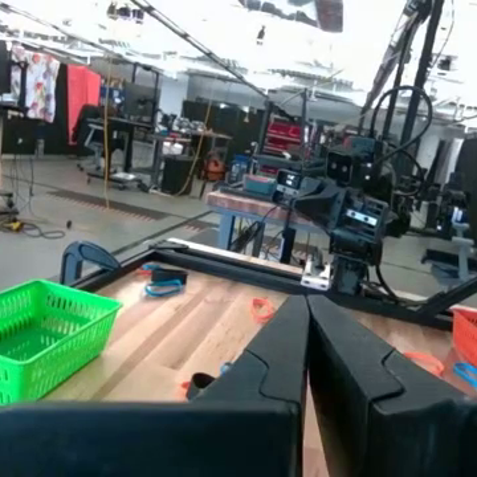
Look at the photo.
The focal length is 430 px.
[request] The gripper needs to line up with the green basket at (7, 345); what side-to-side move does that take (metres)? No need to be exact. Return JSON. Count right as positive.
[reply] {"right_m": -0.28}
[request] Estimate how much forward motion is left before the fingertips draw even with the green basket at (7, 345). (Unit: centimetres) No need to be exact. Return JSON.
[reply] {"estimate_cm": 28}
